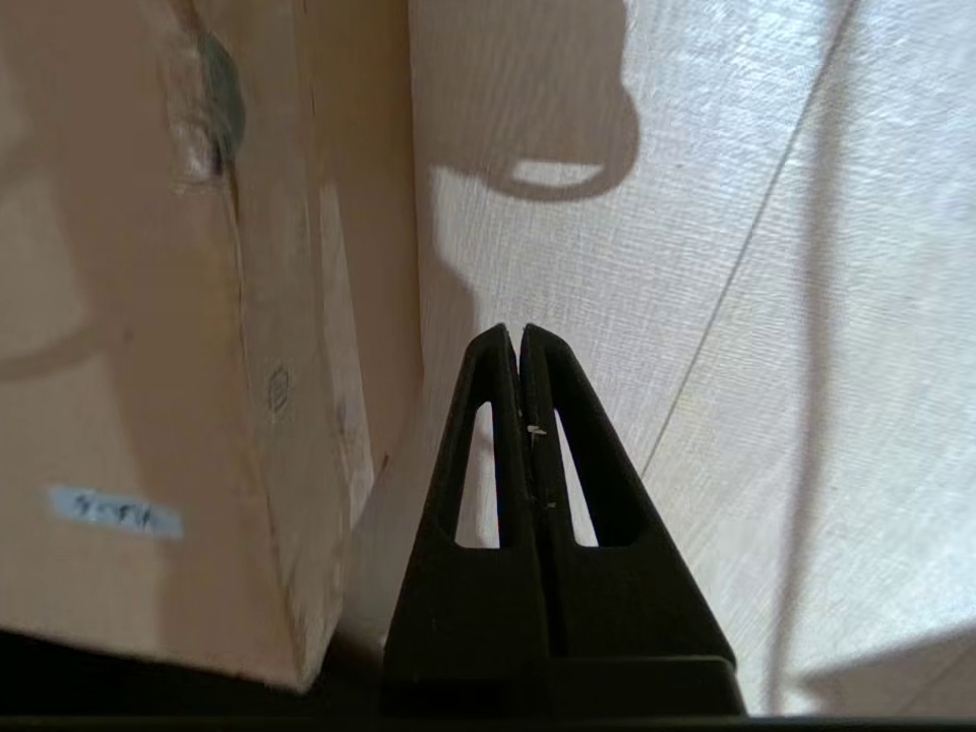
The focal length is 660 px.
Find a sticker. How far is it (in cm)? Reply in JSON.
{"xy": [81, 504], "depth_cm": 17.6}
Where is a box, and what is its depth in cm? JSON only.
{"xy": [114, 291], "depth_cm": 13.4}
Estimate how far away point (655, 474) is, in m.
0.318
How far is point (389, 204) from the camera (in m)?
0.221
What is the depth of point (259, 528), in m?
0.172
